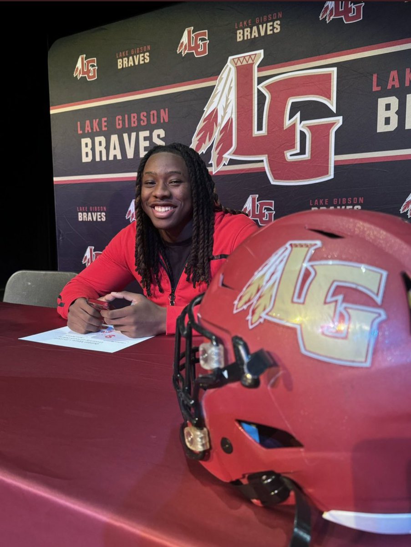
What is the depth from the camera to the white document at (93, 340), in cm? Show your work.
Edge pixels: (19, 338), (149, 337)
Physical span parallel to the image plane ≈ 32.3 cm
Span in pixels = √((149 − 19)² + (338 − 337)²) = 130 px
Focal length ≈ 390 px
Distance from the camera = focal length × physical span / span in pixels = 390 × 32.3 / 130 = 96.9 cm
